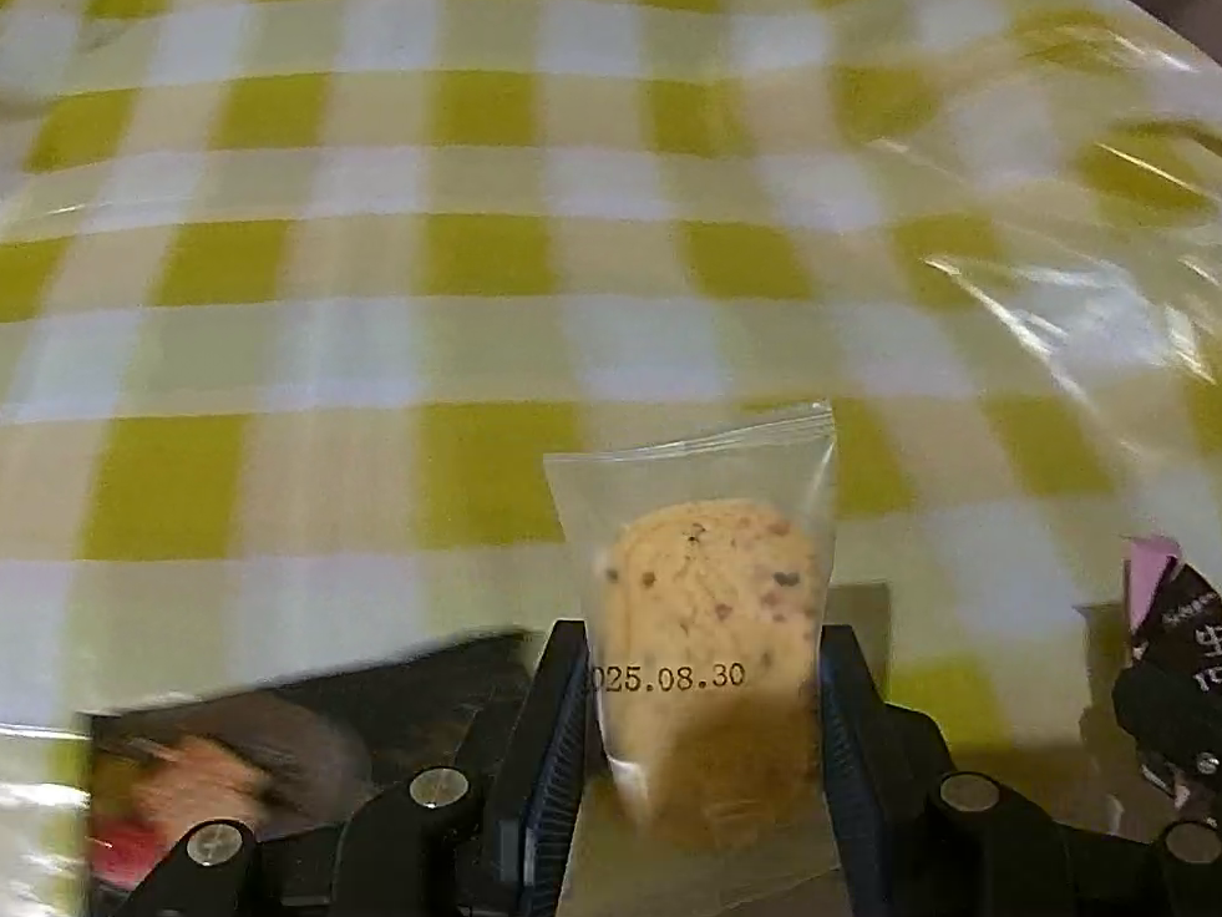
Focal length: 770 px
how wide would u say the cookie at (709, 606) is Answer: I'd put it at 3.1 cm.
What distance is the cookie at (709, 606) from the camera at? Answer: Somewhere near 11.2 cm.
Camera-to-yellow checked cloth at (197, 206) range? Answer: Approximately 27.3 cm.
